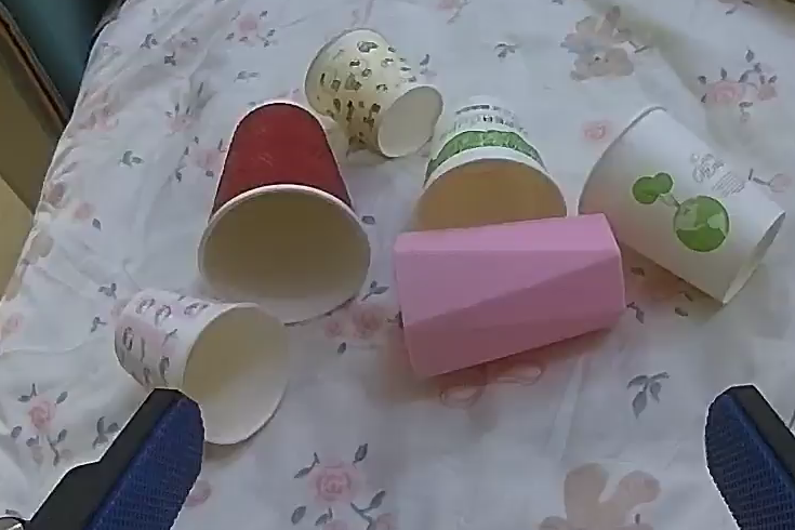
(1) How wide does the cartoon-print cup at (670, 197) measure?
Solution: The cartoon-print cup at (670, 197): about 5.7cm.
